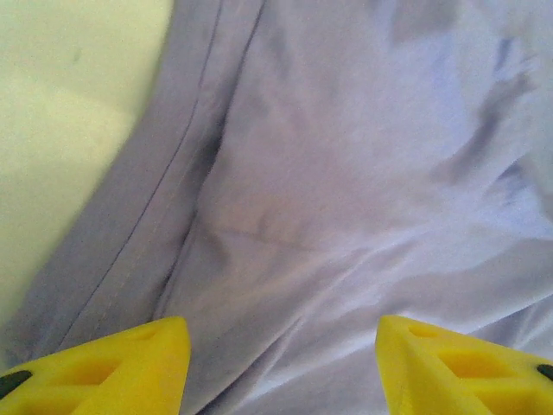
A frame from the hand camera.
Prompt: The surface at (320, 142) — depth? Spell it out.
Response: fourteen centimetres

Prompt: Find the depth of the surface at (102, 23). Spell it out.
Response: ten centimetres

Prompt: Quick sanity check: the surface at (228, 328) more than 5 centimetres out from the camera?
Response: yes

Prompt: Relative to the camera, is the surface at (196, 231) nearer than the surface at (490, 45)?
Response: yes

